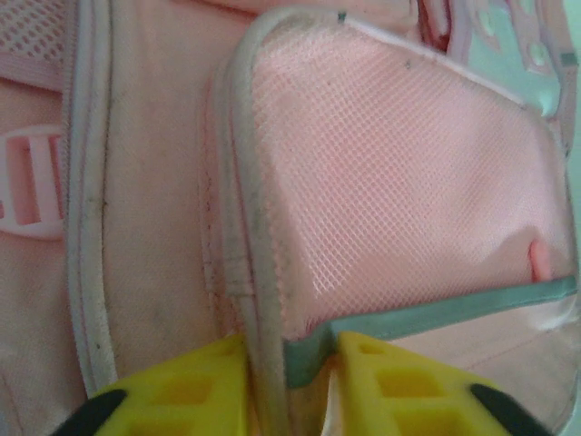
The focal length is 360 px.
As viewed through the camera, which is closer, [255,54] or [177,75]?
[255,54]

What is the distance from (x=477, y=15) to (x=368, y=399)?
0.628 ft

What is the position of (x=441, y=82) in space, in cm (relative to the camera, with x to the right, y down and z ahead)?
(5.8, -5.2, 13.8)

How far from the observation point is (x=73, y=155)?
98mm

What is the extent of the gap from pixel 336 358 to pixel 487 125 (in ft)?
0.411

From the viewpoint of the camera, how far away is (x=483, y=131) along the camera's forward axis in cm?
15.3

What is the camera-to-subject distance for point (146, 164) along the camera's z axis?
0.111 metres

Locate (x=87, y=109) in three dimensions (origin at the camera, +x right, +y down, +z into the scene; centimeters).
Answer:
(-5.7, -3.0, 10.0)

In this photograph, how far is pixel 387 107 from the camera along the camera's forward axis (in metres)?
0.121

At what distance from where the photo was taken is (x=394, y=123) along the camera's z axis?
12.3cm

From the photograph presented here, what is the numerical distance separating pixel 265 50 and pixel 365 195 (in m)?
0.053

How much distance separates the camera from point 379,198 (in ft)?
0.390

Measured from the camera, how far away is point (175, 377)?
0.071m

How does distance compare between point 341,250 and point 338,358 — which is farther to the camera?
point 341,250

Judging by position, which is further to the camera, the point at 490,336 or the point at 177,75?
the point at 490,336

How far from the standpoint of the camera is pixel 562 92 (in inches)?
8.62

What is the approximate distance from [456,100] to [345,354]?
11.4cm

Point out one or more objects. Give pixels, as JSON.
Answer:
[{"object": "mesh pocket", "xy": [399, 182]}]
